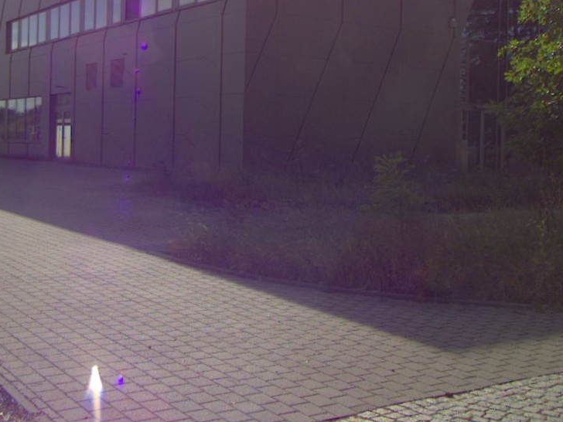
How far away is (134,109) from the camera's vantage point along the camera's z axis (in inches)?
1083

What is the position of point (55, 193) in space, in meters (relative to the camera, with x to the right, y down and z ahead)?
(-4.63, -0.31, 15.22)

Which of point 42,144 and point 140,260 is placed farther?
point 42,144

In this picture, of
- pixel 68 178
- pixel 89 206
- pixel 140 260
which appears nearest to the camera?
pixel 140 260

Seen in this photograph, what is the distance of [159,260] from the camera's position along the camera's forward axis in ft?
27.7

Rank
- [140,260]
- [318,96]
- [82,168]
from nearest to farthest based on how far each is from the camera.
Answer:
[140,260], [82,168], [318,96]

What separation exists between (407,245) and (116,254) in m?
3.25

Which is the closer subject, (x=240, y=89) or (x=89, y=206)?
(x=89, y=206)

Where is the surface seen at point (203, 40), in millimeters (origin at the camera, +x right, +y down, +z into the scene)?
(-2493, -5281, 24264)

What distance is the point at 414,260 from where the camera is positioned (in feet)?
27.3

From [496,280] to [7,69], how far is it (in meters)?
34.7

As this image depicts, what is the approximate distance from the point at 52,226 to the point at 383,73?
18080mm

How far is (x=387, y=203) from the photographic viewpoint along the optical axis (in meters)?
9.12

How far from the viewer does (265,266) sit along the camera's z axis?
8.53 metres

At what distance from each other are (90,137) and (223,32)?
9.37 metres

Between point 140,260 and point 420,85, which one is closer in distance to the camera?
point 140,260

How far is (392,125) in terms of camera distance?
27.1 m

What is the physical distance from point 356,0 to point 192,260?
61.9 feet

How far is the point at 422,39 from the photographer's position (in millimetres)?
27898

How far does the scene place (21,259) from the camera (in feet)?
25.8

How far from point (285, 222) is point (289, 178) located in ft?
20.7

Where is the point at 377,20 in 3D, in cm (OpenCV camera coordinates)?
(315, -620, 2642)

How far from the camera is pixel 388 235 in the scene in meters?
8.54
